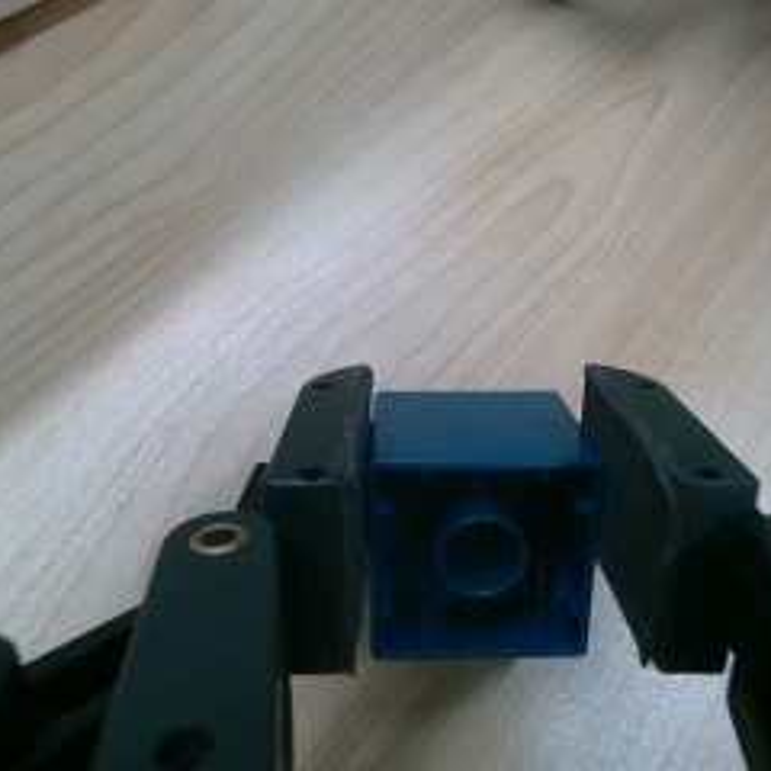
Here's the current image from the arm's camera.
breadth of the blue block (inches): 1.1
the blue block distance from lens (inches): 3.2
